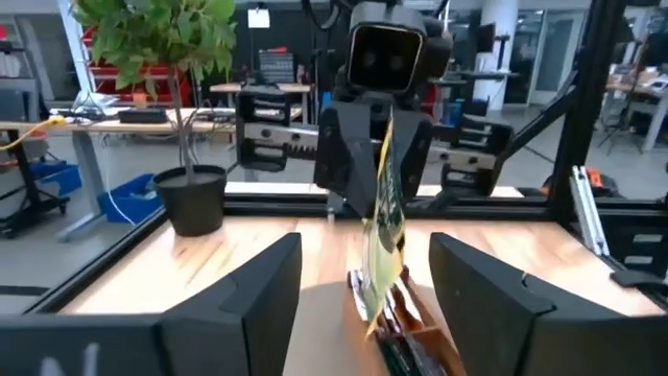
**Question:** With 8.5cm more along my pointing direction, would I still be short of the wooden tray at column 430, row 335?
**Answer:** yes

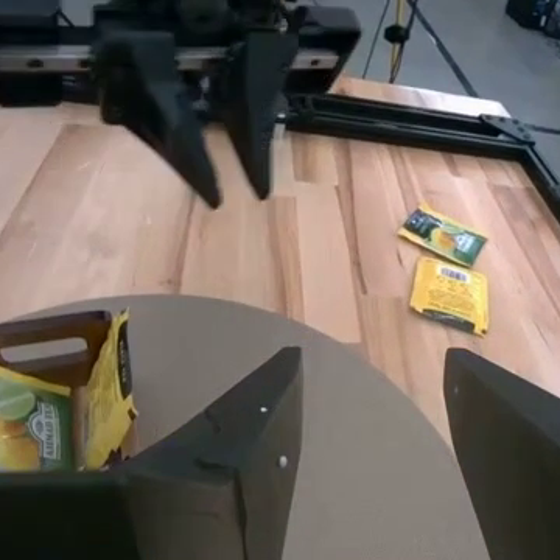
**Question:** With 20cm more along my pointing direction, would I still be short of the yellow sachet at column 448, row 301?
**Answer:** yes

